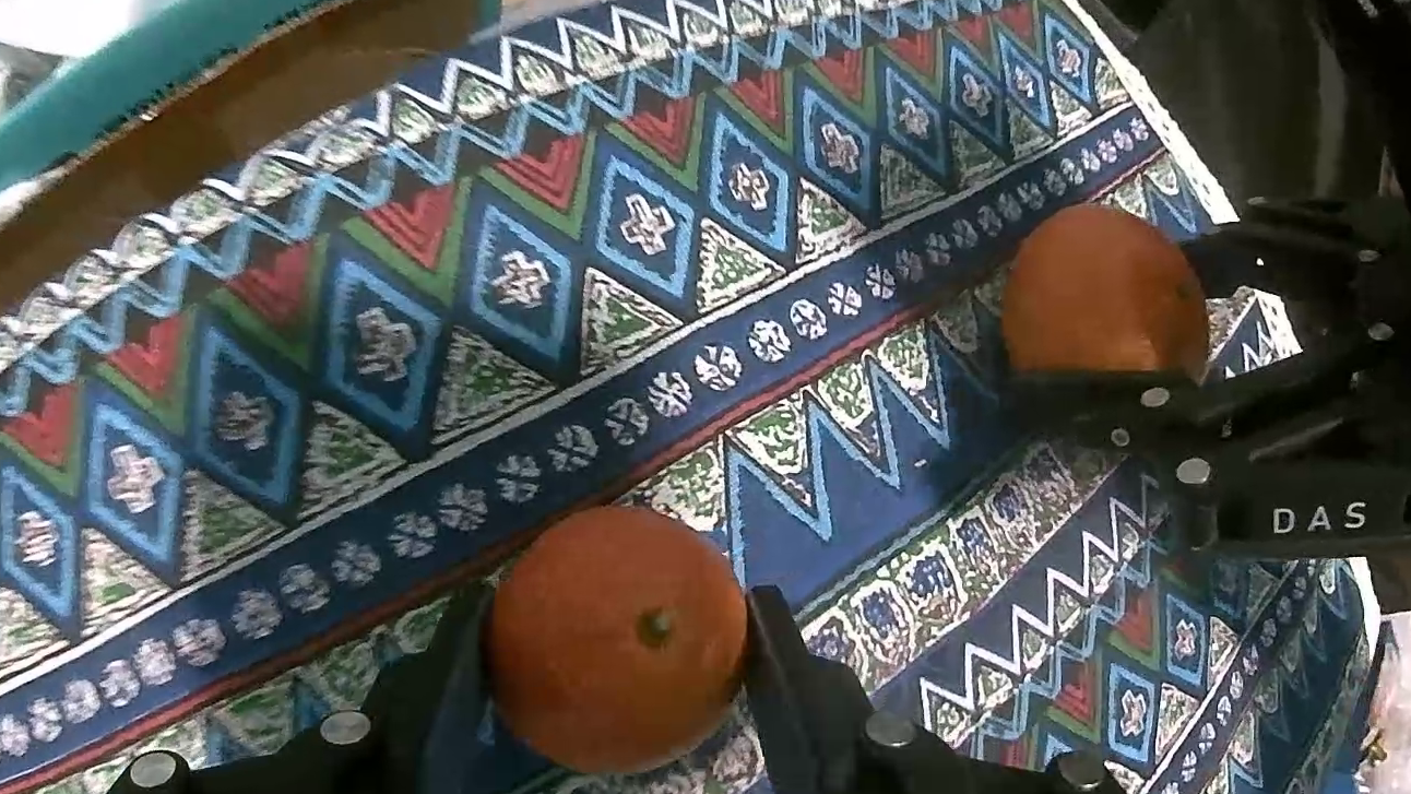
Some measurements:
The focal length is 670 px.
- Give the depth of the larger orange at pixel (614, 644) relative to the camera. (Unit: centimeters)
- Estimated at 9.0 centimeters.
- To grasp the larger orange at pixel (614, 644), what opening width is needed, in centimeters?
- Something like 3.9 centimeters.
